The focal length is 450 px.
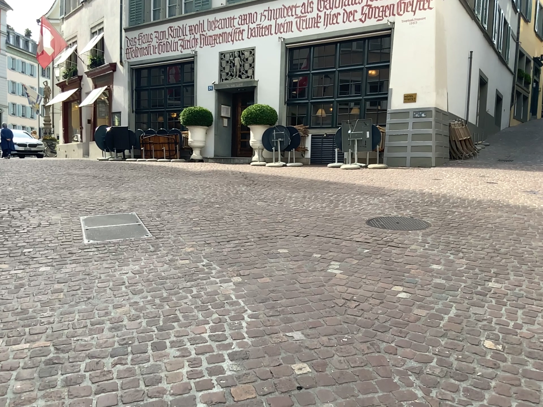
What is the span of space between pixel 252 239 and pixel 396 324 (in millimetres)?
2225

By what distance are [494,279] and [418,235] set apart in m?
1.36

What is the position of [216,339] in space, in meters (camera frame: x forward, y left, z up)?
(2.60, 0.29, -0.78)

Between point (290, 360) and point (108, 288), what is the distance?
1623mm

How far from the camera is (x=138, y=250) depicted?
14.3ft

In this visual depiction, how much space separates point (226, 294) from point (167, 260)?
3.24ft

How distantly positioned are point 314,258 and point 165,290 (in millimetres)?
1406

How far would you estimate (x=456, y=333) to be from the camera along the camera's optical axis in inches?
105

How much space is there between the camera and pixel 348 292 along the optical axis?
10.8ft

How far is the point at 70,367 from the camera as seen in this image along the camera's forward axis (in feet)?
7.54

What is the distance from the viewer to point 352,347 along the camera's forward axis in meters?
2.52

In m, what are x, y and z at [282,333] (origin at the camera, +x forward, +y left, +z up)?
(2.69, -0.09, -0.77)

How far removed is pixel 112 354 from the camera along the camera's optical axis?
243 centimetres

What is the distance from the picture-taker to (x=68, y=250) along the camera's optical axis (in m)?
4.33

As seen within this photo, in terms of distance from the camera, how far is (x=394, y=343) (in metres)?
2.56

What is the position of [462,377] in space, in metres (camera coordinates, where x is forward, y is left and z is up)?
(2.22, -0.96, -0.85)

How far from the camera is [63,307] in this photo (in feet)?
9.84
